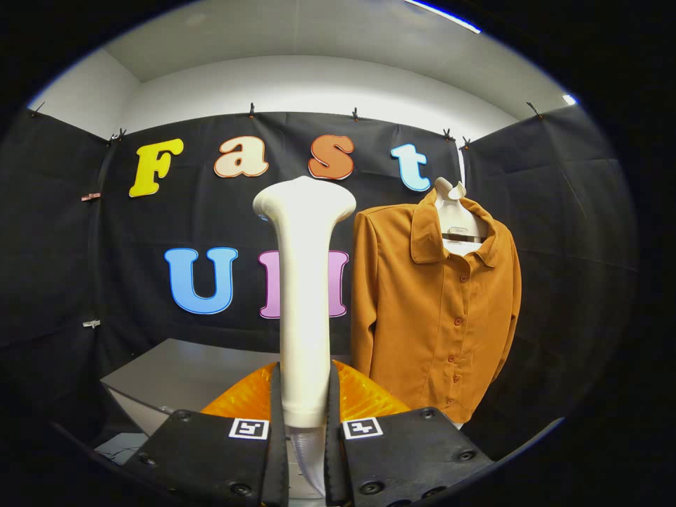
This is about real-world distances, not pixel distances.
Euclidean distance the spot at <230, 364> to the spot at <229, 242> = 21.4 inches
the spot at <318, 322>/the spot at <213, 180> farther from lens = the spot at <213, 180>
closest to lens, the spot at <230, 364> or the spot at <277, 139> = the spot at <230, 364>
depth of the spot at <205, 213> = 30.7 inches
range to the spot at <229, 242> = 31.9 inches
